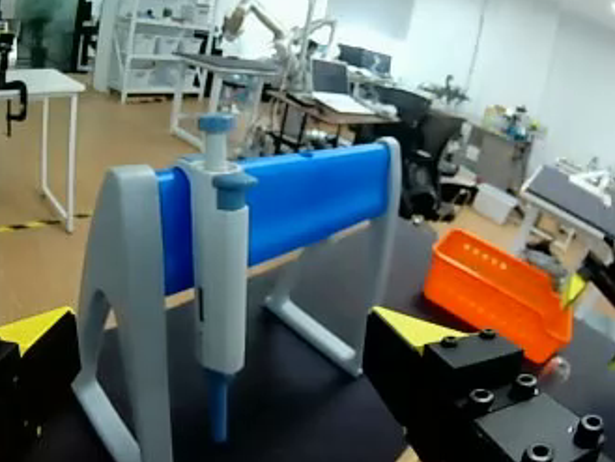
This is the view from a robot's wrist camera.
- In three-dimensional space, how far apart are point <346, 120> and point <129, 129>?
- 2.10 metres
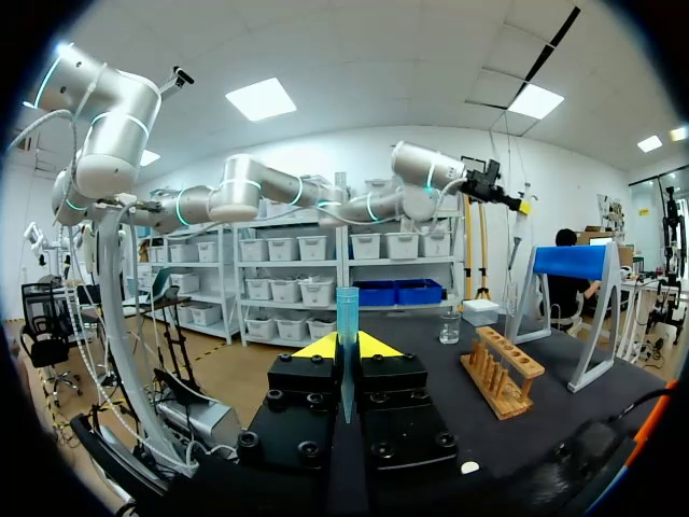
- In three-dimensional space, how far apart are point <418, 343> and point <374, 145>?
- 2.55 metres
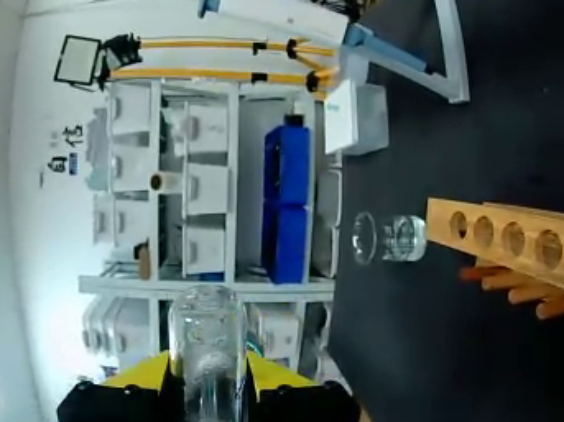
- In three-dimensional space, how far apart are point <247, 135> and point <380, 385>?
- 2.04 metres
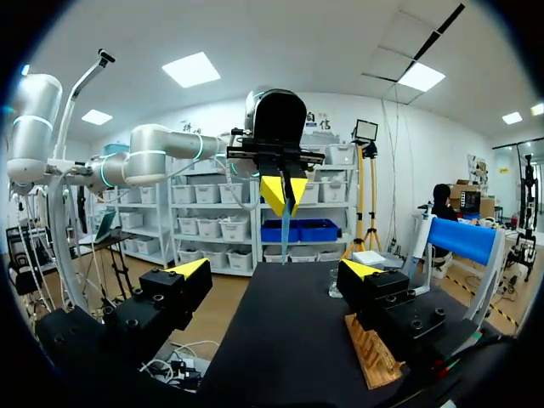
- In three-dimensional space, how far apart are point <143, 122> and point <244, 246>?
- 3.20 metres
